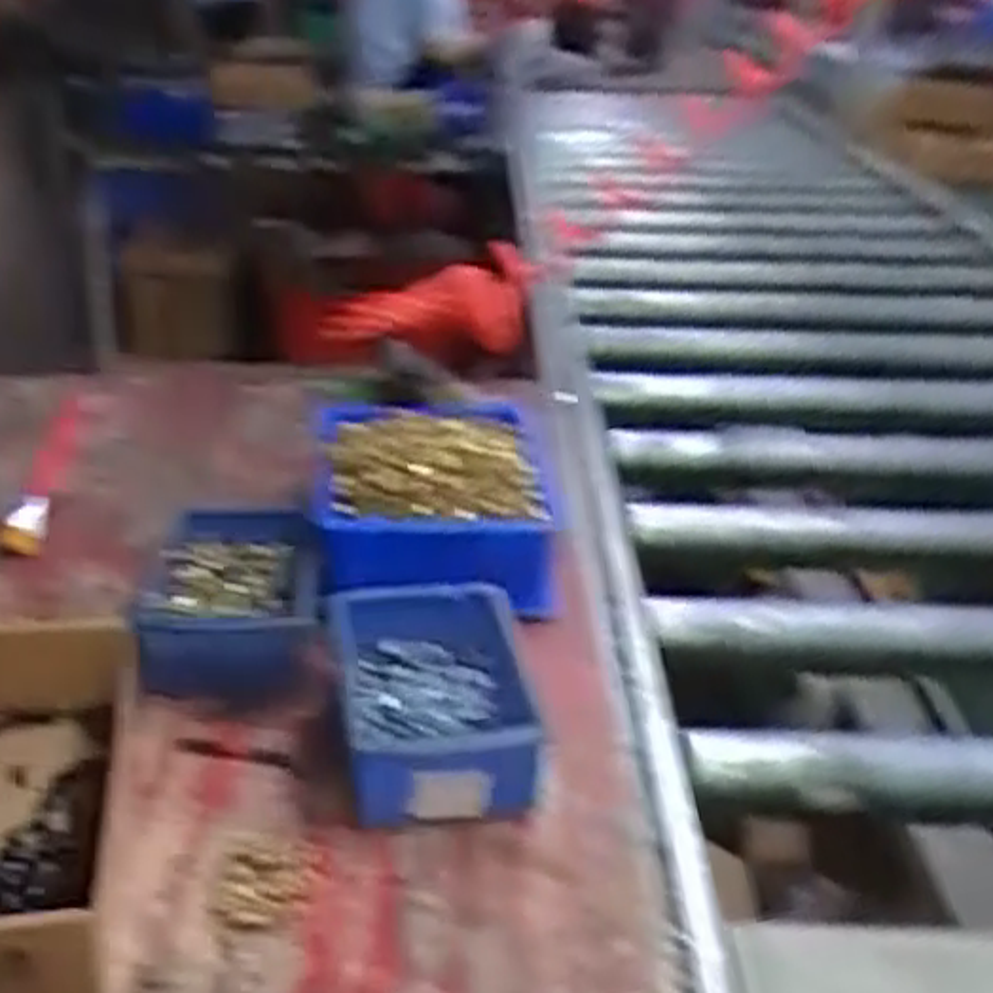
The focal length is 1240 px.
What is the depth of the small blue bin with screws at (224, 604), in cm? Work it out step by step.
Endpoints: (224, 508), (224, 700)
Real size ≈ 11.4 cm
Size in the image = 700 - 508 = 192 px
Depth = focal length * real size / size in the image = 1240 * 11.4 / 192 = 73.6 cm
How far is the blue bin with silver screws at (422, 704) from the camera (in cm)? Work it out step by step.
Endpoints: (435, 584), (435, 822)
Real size ≈ 12.3 cm
Size in the image = 822 - 584 = 238 px
Depth = focal length * real size / size in the image = 1240 * 12.3 / 238 = 64.1 cm
